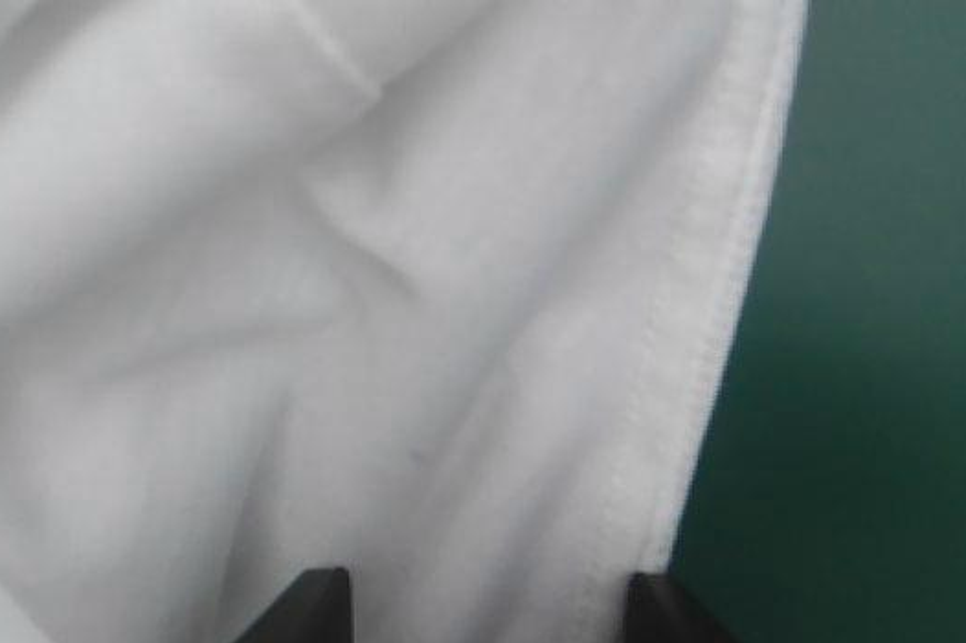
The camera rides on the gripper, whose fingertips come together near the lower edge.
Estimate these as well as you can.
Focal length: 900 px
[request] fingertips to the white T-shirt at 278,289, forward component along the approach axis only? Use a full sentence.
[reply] The approach depth from the fingertips to the white T-shirt at 278,289 is about 1.8 centimeters.
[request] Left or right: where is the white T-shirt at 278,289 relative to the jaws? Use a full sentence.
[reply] Relative to the gripper, the white T-shirt at 278,289 is on the left.
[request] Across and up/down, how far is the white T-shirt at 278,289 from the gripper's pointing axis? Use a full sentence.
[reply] The sideways and vertical offset from the gripper's axis to the white T-shirt at 278,289 is 2.9 centimeters to the left and 4.4 centimeters up.
